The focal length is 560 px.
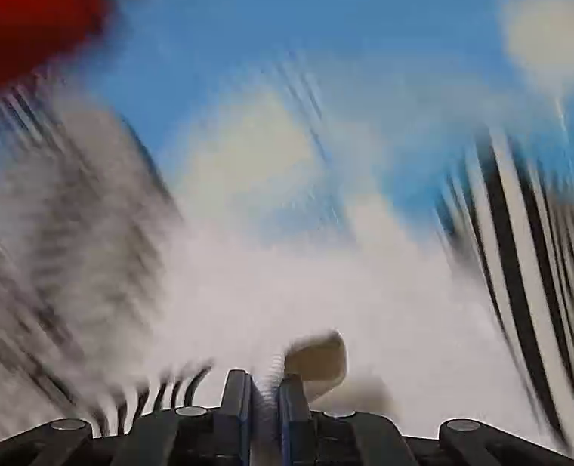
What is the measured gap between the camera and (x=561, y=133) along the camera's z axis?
310 mm

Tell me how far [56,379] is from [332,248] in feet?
0.565

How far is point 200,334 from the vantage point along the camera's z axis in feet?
0.936

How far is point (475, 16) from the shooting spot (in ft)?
1.406

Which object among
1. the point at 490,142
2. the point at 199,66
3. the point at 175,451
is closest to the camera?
the point at 175,451

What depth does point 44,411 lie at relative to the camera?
11.11 inches

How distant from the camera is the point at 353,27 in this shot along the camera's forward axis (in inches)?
18.80

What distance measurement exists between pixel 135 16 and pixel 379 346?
2.046 ft

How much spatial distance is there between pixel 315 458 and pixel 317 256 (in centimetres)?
21.6

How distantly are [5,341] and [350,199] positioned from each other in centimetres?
23.4

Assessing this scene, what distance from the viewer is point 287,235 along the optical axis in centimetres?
31.9

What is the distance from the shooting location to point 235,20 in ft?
1.888

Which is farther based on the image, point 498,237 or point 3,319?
point 3,319

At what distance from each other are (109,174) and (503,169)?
26.7 centimetres

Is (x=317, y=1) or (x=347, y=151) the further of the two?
(x=317, y=1)

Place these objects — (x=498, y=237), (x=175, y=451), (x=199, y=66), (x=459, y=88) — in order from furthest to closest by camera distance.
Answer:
(x=199, y=66), (x=459, y=88), (x=498, y=237), (x=175, y=451)

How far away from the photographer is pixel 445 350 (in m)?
0.244

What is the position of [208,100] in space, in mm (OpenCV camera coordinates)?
(-66, -114, 472)

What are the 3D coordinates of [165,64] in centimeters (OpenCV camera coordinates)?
(-12.5, -17.5, 55.8)

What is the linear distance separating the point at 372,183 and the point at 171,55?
0.332m

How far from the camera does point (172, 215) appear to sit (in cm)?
35.3

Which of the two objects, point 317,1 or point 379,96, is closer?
point 379,96

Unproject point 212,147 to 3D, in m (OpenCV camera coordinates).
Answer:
(-0.056, -0.064, 0.420)
